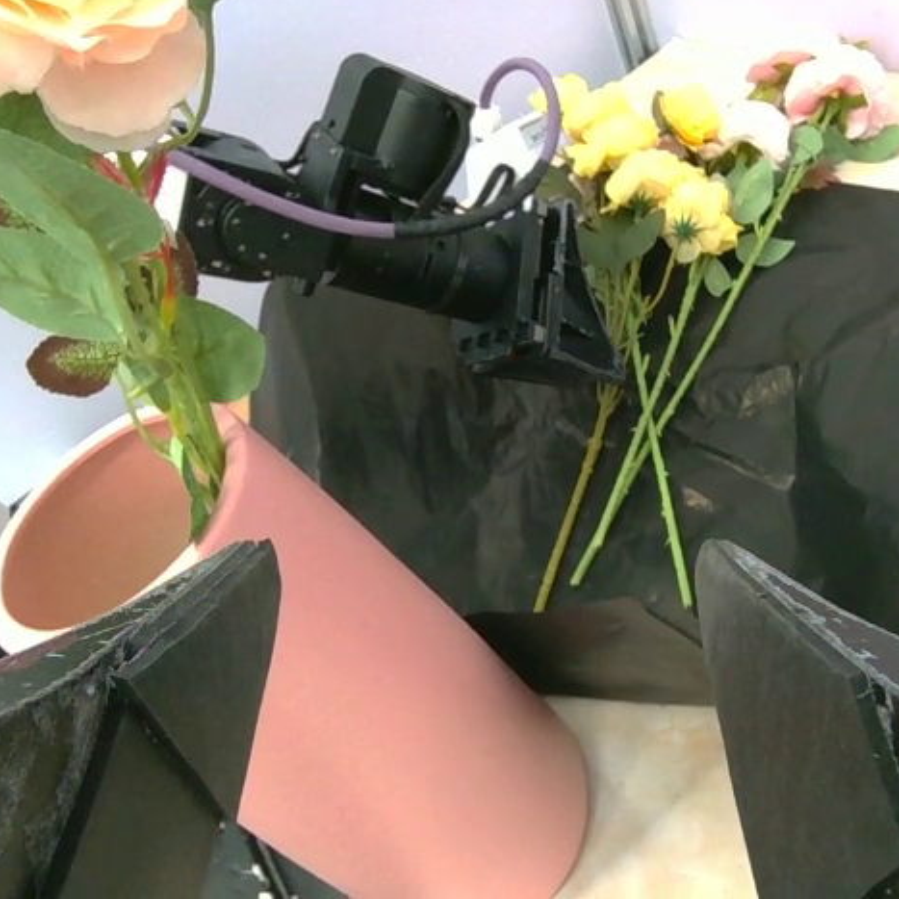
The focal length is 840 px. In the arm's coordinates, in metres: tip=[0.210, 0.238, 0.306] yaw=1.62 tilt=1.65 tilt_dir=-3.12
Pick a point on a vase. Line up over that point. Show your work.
Vase: at (418, 726)
Going straight down, the gripper lands: below the image
Offset right in the image ≈ -0.076 m
Offset up in the image ≈ 0.044 m
Image right, in the arm's axes = (cos(yaw), sin(yaw)) = (cos(1.62), sin(1.62)) = (-0.049, 0.999)
Image up, in the arm's axes = (-sin(yaw), cos(yaw)) = (-0.999, -0.049)
Move = offset right × image right + offset up × image up = -0.076 × (-0.049, 0.999) + 0.044 × (-0.999, -0.049) = (-0.040, -0.078) m
New position = tip + move = (0.210, 0.238) + (-0.040, -0.078) = (0.170, 0.160) m
Length of the move = √((-0.040)² + (-0.078)²) = 0.088 m
Lined up to begin with (within 0.02 m)? 0.088 ≥ 0.02, so no
